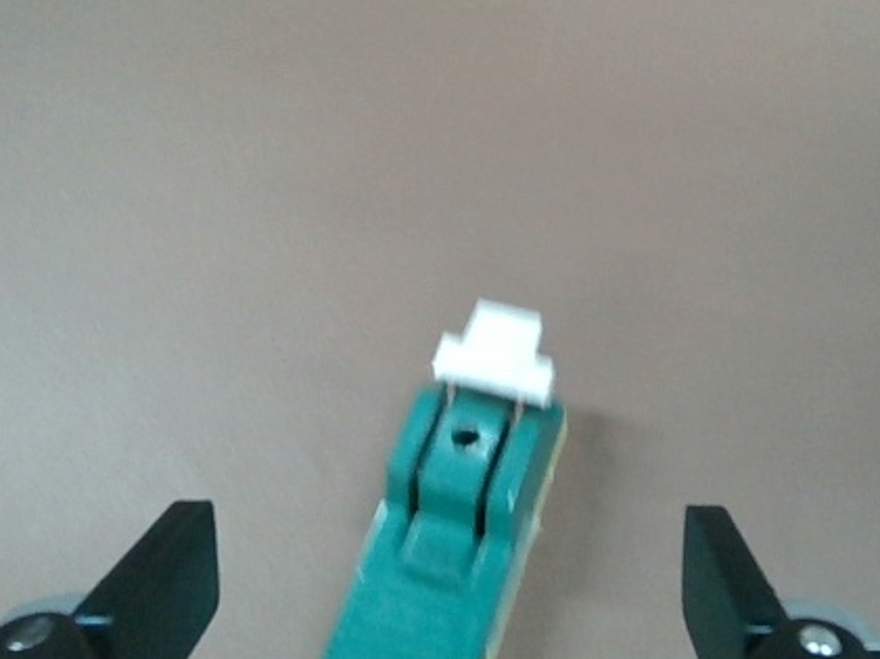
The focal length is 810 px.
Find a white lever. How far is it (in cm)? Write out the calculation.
Location: (496, 354)
Endpoints: (488, 392), (510, 306)
Size in pixels = √((510 - 488)² + (392 - 306)²) = 89 px
True size ≈ 3.0 cm
Distance from the camera = focal length × true size / size in pixels = 810 × 3.0 / 89 = 27.3 cm
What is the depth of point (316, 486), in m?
0.290
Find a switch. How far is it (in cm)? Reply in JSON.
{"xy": [452, 593], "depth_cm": 23.6}
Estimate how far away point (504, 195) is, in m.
0.357
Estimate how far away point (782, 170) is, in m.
0.350
